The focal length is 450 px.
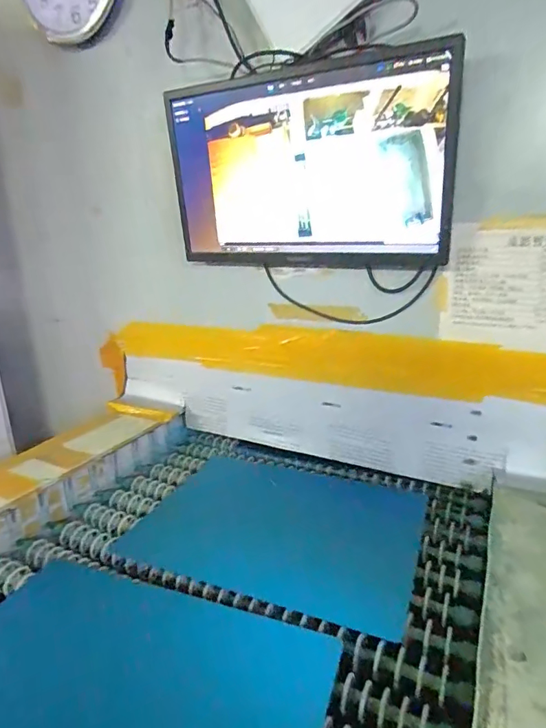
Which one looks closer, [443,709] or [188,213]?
[443,709]

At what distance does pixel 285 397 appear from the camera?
99.0 centimetres

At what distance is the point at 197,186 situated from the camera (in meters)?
0.895

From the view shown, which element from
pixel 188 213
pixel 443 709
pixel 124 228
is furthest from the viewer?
pixel 124 228

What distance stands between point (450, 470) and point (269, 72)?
2.558 ft

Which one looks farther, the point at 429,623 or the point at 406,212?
the point at 406,212

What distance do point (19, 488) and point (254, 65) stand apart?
82.7cm

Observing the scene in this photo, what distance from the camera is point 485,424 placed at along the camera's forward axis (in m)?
0.815

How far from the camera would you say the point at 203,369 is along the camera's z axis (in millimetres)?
1078

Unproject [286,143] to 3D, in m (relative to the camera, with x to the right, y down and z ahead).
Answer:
(0.023, -0.379, 0.779)

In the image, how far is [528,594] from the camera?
1.791 feet

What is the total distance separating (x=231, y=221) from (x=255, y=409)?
0.414m

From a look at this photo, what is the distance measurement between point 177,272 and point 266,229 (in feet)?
2.009

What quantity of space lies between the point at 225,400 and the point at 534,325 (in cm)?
65.0

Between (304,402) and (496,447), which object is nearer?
(496,447)

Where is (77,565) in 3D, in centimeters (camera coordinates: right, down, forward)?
(-30.3, 31.2, 70.1)

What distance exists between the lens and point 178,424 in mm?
1090

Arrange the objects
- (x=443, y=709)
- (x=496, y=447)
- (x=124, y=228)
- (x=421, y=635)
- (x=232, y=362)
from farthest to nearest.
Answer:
(x=124, y=228) > (x=232, y=362) > (x=496, y=447) > (x=421, y=635) > (x=443, y=709)

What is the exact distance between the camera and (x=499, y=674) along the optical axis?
444mm

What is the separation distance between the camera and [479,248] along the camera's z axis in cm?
74.4

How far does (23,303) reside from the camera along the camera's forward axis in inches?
56.30

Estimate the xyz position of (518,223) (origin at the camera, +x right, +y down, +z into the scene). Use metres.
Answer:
(0.387, -0.221, 0.712)

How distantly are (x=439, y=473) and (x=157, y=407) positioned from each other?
671mm
